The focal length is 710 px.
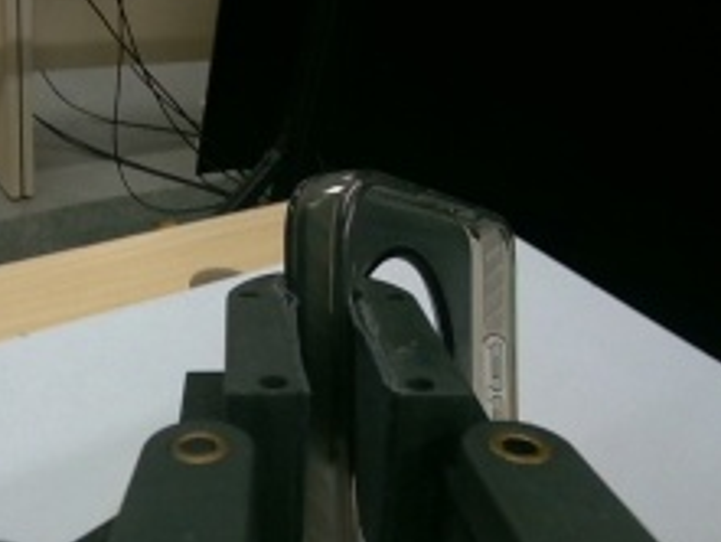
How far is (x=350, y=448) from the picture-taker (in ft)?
0.327

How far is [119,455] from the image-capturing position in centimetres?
32.5

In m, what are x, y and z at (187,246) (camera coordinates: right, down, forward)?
(-0.131, -0.019, 0.523)

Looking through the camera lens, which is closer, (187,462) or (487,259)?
(187,462)

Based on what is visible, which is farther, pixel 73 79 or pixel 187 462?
pixel 73 79

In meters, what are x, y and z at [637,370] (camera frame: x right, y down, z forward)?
(0.178, 0.065, 0.490)

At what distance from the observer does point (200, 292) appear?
448 mm

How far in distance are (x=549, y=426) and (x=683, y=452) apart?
7.9 centimetres

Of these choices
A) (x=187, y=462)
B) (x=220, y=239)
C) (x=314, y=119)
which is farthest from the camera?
(x=314, y=119)

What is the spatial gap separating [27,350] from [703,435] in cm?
39.5

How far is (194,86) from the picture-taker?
6.073 feet

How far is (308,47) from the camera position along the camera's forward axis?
1.414m

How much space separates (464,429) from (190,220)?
174.5 centimetres

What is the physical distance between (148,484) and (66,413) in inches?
12.06

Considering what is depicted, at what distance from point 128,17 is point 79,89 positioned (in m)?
0.608

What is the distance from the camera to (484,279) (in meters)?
0.142

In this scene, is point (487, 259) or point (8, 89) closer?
point (487, 259)

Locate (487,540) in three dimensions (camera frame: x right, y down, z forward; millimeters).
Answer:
(11, 24, 65)

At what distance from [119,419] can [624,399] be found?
306mm

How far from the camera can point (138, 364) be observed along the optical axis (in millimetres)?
379

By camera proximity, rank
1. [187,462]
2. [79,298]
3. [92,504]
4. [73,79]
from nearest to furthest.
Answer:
[187,462]
[92,504]
[79,298]
[73,79]

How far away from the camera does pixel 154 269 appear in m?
0.489

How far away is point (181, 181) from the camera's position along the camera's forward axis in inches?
75.16
